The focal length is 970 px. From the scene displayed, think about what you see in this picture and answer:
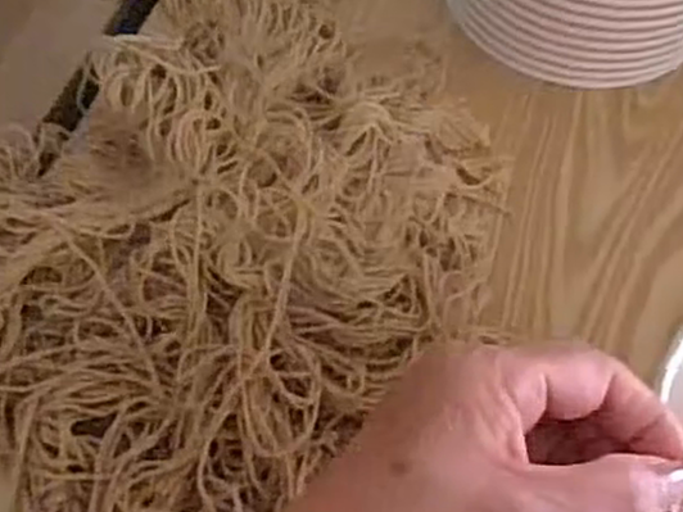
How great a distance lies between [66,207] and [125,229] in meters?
0.027

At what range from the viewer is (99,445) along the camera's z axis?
0.401 metres

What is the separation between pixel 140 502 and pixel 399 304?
143 mm

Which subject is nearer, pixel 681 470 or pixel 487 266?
pixel 681 470

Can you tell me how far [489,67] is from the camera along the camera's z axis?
0.568 metres

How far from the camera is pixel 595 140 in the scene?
54.2 cm

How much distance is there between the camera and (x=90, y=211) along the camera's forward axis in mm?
424

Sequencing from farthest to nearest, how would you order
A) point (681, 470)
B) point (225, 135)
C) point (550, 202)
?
point (550, 202)
point (225, 135)
point (681, 470)

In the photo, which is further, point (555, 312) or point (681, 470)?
point (555, 312)

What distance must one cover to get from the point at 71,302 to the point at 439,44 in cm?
27.5

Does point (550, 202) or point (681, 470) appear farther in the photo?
point (550, 202)

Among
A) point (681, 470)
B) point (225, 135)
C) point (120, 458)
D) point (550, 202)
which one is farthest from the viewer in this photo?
point (550, 202)

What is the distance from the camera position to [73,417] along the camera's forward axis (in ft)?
1.320

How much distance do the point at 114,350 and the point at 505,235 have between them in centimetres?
20.4

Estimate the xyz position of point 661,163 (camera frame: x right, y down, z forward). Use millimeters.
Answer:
(174, -51, 538)

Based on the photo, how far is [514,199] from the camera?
513mm

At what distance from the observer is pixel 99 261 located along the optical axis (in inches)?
16.56

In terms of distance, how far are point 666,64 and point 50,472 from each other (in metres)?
0.391

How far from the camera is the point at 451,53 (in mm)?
570

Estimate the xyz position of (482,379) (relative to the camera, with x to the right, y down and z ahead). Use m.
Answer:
(0.039, 0.034, 0.271)

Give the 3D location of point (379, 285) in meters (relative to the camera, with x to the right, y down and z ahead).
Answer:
(0.017, 0.013, 0.447)

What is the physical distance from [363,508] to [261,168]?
0.212 m

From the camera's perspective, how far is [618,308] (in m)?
0.484
